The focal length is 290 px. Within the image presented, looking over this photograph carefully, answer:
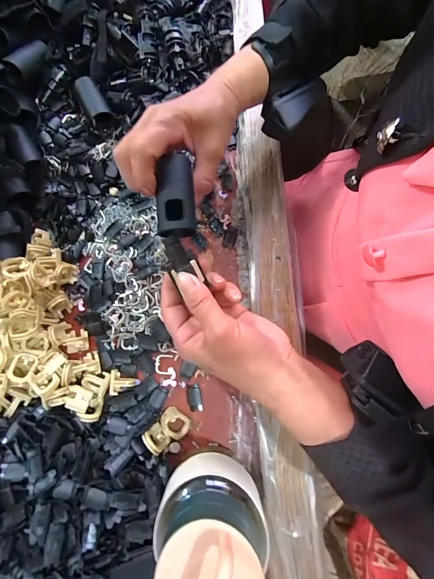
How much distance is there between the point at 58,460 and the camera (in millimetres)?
259

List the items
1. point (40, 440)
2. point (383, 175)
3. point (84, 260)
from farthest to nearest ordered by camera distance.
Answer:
point (84, 260), point (40, 440), point (383, 175)

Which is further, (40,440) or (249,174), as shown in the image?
(249,174)

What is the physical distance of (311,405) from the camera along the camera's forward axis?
8.22 inches

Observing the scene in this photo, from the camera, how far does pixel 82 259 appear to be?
1.047ft

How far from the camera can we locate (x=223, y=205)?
331 millimetres

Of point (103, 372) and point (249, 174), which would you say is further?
point (249, 174)

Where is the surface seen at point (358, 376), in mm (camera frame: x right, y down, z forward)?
(100, 59, 225)

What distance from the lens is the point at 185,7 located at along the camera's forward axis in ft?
1.13

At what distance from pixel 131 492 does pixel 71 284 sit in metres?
0.20

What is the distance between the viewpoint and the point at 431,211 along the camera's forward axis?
15.3 centimetres

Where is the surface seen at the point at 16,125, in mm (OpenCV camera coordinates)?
(-241, -198, 311)

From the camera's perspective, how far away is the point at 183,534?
18.4cm

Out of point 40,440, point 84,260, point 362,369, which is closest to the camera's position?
point 362,369

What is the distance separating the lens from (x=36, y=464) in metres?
0.26

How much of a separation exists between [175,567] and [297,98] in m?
0.35

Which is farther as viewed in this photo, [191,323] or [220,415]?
[220,415]

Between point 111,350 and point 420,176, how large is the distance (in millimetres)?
285

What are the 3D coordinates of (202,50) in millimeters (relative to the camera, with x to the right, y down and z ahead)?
(-19, -304, 332)

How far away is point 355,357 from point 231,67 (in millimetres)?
258

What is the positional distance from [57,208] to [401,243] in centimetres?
33.1

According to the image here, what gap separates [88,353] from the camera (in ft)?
0.99

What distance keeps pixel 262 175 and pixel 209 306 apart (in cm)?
19.3
